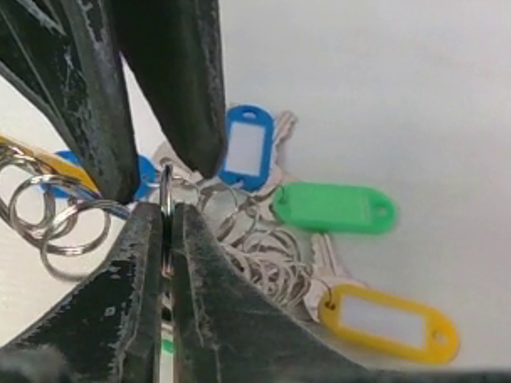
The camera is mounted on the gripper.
Q: What does the yellow tag at x=385, y=323 measure across (m)? No need to be exact. Leave out the unit.
A: 0.02
Q: Length of the yellow tag at x=385, y=323 (m)? No need to be exact. Leave out the unit.
A: 0.05
Q: Give the depth of the yellow tag at x=385, y=323 relative to the camera. (Unit: m) No need to be exact. Leave out the unit.
A: 0.26
